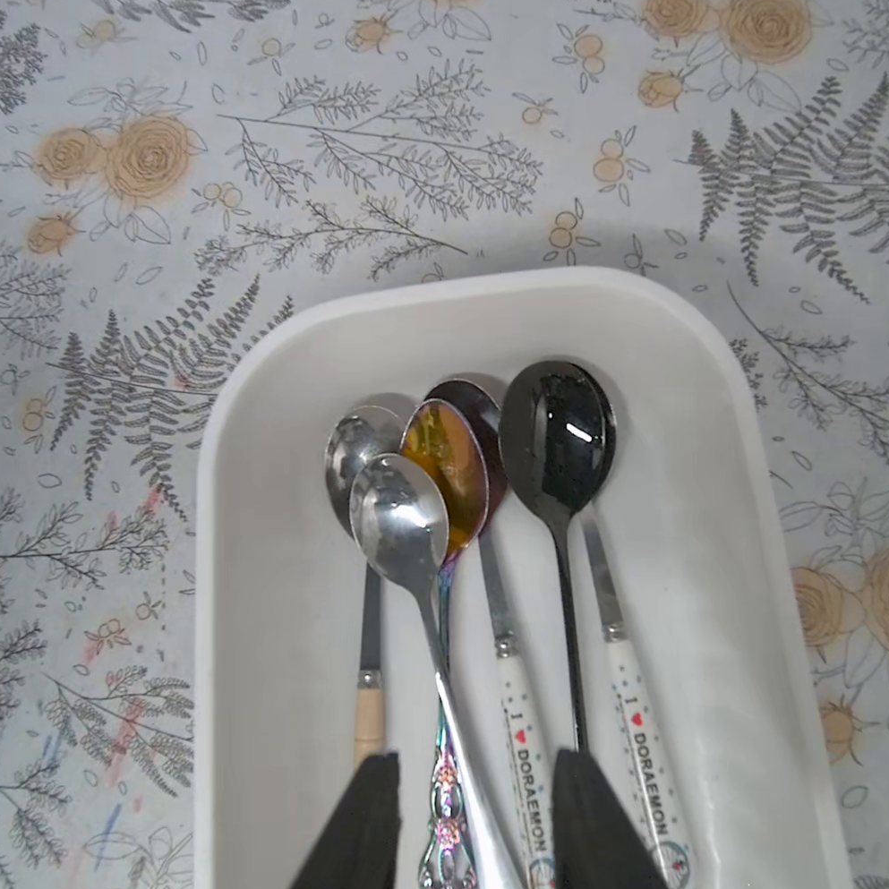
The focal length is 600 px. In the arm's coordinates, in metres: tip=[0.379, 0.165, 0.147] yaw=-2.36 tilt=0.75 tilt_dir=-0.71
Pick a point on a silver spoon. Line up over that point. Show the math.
Silver spoon: pixel (397, 507)
Going straight down, the gripper lands at: (504, 701)
Error right in the picture ≈ -0.038 m
Error up in the picture ≈ 0.062 m
Picture right, in the arm's axes = (cos(yaw), sin(yaw)) = (cos(-2.36), sin(-2.36)) = (-0.710, -0.704)
Picture up, in the arm's axes = (-sin(yaw), cos(yaw)) = (0.704, -0.710)
Move = error right * picture right + error up * picture up = -0.038 * (-0.710, -0.704) + 0.062 * (0.704, -0.710) = (0.071, -0.017) m
Goal = tip + move = (0.379, 0.165) + (0.071, -0.017) = (0.450, 0.148) m
Length of the move = sqrt(0.071^2 + (-0.017)^2) = 0.073 m
Already lined up (within 0.02 m)? 0.073 >= 0.02, so no
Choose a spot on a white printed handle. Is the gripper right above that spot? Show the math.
White printed handle: pixel (665, 828)
Going straight down, the gripper lands at: (504, 701)
Error right in the picture ≈ 0.052 m
Error up in the picture ≈ -0.034 m
Picture right, in the arm's axes = (cos(yaw), sin(yaw)) = (cos(-2.36), sin(-2.36)) = (-0.710, -0.704)
Picture up, in the arm's axes = (-sin(yaw), cos(yaw)) = (0.704, -0.710)
Move = error right * picture right + error up * picture up = 0.052 * (-0.710, -0.704) + (-0.034) * (0.704, -0.710) = (-0.061, -0.012) m
Goal = tip + move = (0.379, 0.165) + (-0.061, -0.012) = (0.318, 0.153) m
Length of the move = sqrt((-0.061)^2 + (-0.012)^2) = 0.062 m
Lined up (within 0.02 m)? 0.062 >= 0.02, so no
